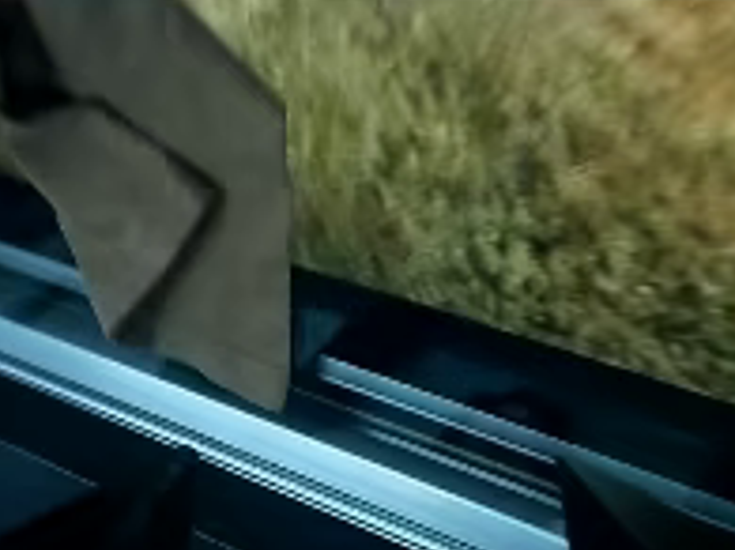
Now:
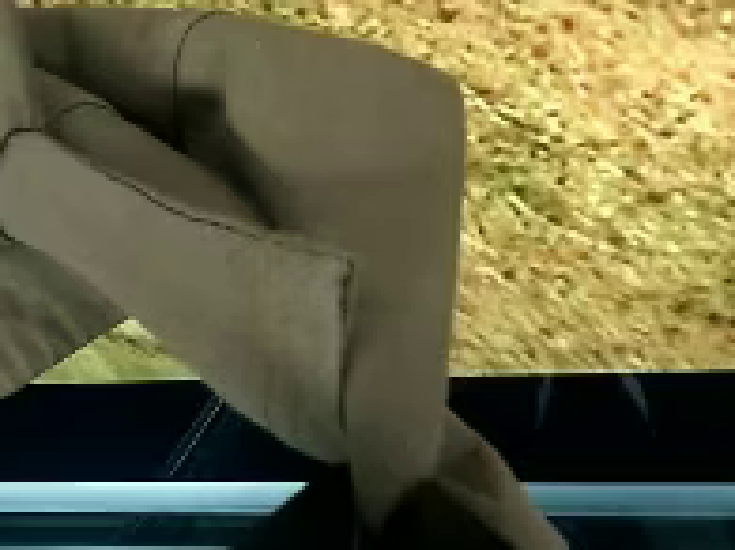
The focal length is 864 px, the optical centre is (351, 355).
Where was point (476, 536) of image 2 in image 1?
on the gripper
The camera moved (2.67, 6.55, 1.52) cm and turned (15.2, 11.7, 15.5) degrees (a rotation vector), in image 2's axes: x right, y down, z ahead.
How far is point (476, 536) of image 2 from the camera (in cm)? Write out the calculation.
Match in image 1: it moves with the camera, so can't triangulate
Depth by eye ~ 12.2 cm
